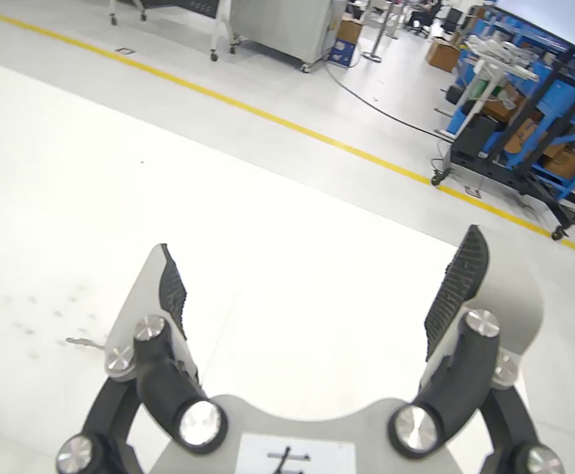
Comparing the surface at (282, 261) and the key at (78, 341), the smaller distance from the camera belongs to the key at (78, 341).
